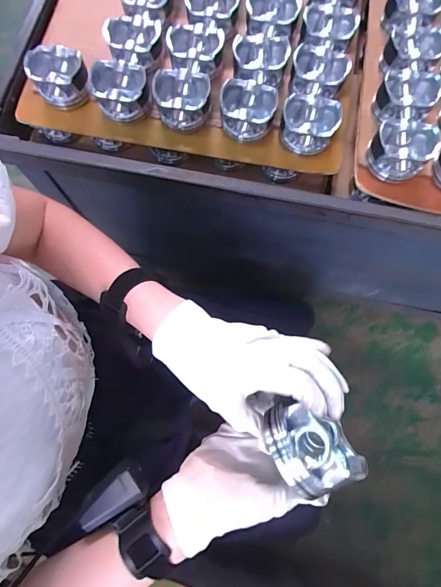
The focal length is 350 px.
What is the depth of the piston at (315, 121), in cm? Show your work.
Endpoints: (310, 94), (310, 156)
True size ≈ 9.0 cm
Size in the image = 156 − 94 = 62 px
Depth = focal length × true size ÷ size in the image = 350 × 9.0 ÷ 62 = 50.8 cm
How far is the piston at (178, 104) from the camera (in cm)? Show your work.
Endpoints: (182, 69), (182, 131)
True size ≈ 9.3 cm
Size in the image = 131 − 69 = 62 px
Depth = focal length × true size ÷ size in the image = 350 × 9.3 ÷ 62 = 52.5 cm
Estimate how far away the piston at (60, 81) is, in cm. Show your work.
Endpoints: (25, 74), (88, 74)
True size ≈ 9.3 cm
Size in the image = 88 − 25 = 63 px
Depth = focal length × true size ÷ size in the image = 350 × 9.3 ÷ 63 = 51.7 cm
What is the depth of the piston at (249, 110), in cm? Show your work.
Endpoints: (249, 80), (249, 142)
True size ≈ 9.1 cm
Size in the image = 142 − 80 = 62 px
Depth = focal length × true size ÷ size in the image = 350 × 9.1 ÷ 62 = 51.4 cm
